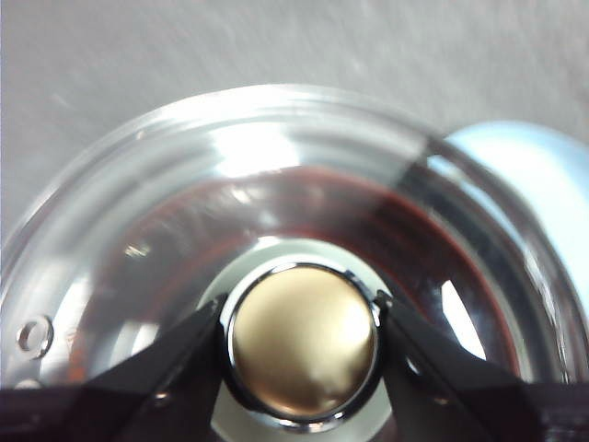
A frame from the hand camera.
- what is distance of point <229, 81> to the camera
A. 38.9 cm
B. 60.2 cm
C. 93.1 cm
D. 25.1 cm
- A.
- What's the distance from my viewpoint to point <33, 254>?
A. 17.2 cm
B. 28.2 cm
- A.
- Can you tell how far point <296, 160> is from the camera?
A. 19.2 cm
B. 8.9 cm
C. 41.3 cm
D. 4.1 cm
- A.
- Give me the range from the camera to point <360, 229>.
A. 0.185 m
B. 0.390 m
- A.
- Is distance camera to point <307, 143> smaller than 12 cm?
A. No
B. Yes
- A.
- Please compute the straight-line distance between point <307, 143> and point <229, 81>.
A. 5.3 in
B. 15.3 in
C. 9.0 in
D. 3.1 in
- C.
